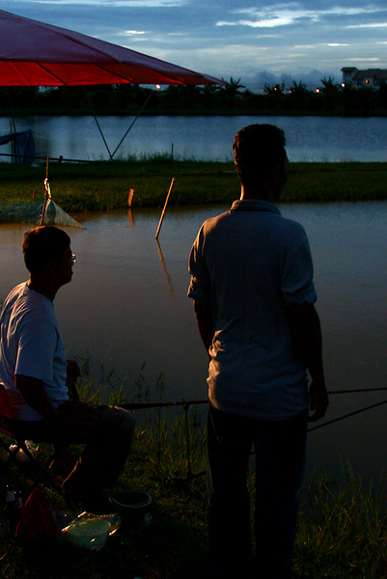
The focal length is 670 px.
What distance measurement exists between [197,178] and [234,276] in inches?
633

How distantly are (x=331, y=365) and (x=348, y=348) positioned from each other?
1.58ft

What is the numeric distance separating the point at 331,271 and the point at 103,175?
1139 centimetres

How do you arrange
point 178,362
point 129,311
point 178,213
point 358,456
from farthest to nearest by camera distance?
1. point 178,213
2. point 129,311
3. point 178,362
4. point 358,456

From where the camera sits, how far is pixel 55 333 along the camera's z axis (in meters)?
2.97

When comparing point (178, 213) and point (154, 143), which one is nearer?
point (178, 213)

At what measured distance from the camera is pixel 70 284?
8284 millimetres

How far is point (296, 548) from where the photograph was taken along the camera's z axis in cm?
318

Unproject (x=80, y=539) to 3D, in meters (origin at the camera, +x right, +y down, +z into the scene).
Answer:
(-0.49, 1.09, 3.00)

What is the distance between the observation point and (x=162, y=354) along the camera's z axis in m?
6.15

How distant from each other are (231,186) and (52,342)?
1363 cm

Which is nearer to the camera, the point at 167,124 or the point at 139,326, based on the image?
the point at 139,326

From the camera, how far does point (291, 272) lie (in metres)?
2.26

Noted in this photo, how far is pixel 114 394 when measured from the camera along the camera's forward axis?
5170mm

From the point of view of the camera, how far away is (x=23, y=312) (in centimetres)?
293

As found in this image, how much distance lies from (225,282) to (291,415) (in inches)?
20.5

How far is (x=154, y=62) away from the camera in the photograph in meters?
2.84

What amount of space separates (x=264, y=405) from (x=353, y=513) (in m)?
1.51

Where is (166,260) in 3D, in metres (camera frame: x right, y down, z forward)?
(-0.39, -0.43, 9.67)

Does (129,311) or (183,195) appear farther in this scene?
(183,195)

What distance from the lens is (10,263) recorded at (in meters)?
9.14

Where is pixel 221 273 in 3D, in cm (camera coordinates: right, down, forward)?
(10, -6, 244)

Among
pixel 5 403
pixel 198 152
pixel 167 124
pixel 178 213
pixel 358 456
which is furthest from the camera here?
pixel 167 124
